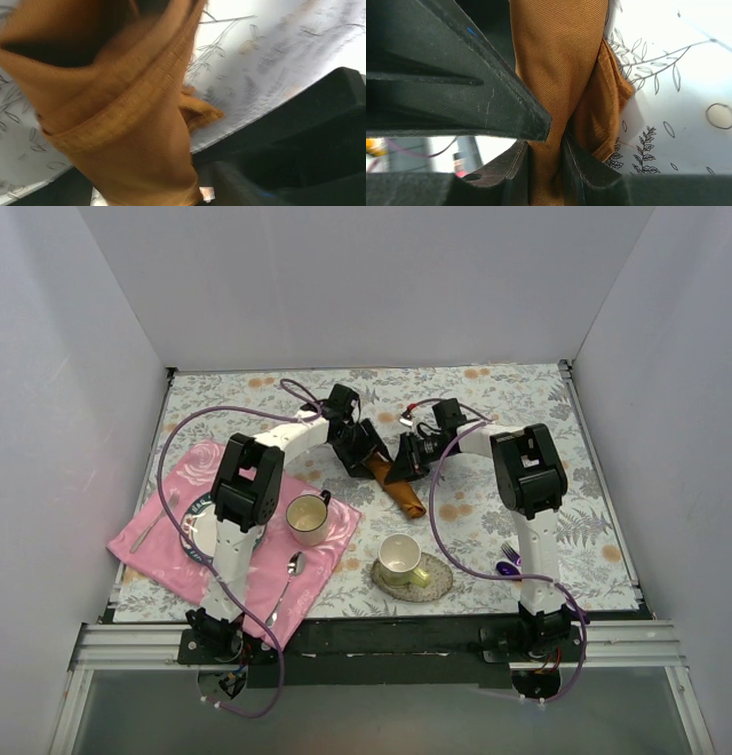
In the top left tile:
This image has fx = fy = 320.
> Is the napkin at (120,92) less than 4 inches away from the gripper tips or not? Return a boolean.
true
